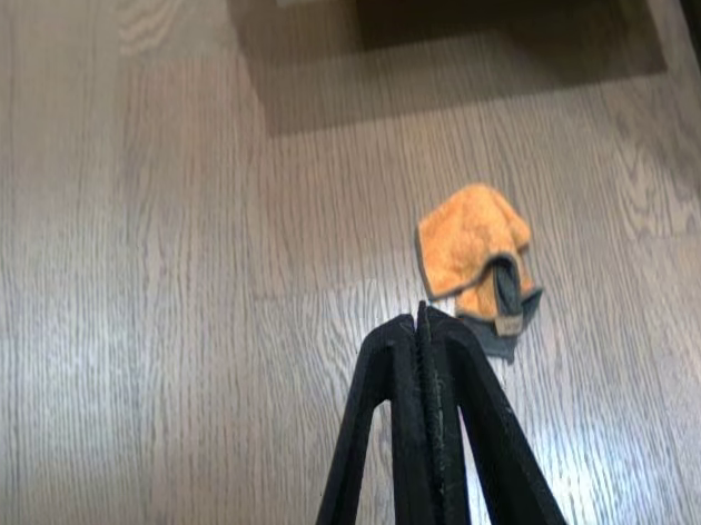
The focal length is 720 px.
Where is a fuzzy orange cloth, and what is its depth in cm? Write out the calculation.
Position in the image: (473, 233)
Edge pixels: (469, 185), (482, 319)
Size in pixels = √((482 − 469)² + (319 − 185)²) = 135 px
True size ≈ 13.9 cm
Distance = focal length × true size ÷ size in pixels = 720 × 13.9 ÷ 135 = 74.1 cm
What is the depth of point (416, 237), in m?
0.731
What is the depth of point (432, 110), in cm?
76.8
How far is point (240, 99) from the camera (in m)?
0.794
